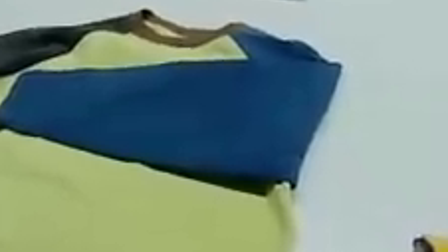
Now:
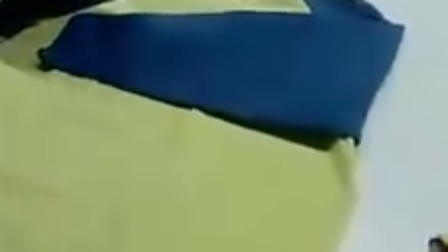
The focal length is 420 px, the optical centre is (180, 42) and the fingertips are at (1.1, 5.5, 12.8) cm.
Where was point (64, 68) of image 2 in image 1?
[13, 127]
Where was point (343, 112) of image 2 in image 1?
[281, 157]
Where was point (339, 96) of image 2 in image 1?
[277, 141]
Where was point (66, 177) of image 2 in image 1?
[20, 233]
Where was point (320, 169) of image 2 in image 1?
[259, 214]
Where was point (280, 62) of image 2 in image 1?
[218, 110]
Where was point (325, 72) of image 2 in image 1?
[262, 117]
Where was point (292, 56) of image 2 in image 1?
[229, 104]
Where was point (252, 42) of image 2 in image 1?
[191, 92]
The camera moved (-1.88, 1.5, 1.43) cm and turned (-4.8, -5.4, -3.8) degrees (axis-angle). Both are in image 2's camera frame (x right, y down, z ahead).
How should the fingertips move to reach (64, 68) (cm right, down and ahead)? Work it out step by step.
In image 1: (13, 127)
Lens distortion: too large to triangulate
Depth ≈ 36.0 cm
Right of the camera ≈ -10.3 cm
Down from the camera ≈ 2.3 cm
Offset = (right, down, depth) - fingertips = (-10.3, 2.3, 36.0) - (1.1, 5.5, 12.8) = (-11.4, -3.2, 23.2) cm
Is that point where the fingertips would close? no
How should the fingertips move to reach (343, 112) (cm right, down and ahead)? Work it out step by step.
In image 1: (281, 157)
Lens distortion: too large to triangulate
Depth ≈ 27.4 cm
Right of the camera ≈ 11.3 cm
Down from the camera ≈ 4.9 cm
Offset = (right, down, depth) - fingertips = (11.3, 4.9, 27.4) - (1.1, 5.5, 12.8) = (10.2, -0.6, 14.6) cm
Is that point where the fingertips would close? no
